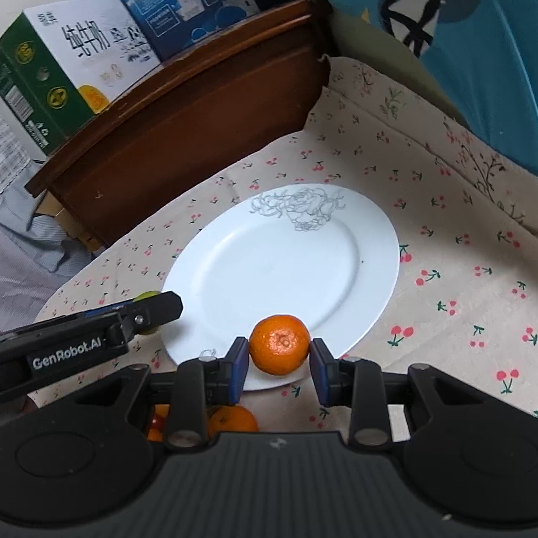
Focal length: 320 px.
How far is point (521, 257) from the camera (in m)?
0.166
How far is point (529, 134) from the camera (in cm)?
11.2
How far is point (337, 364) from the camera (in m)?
0.107
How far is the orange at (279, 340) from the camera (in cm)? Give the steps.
Real size ~ 2.9 cm
Edge pixels: (279, 314), (279, 375)
Size in pixels = 375 - 314 = 61 px
Distance = focal length * real size / size in pixels = 320 * 2.9 / 61 = 15.2 cm
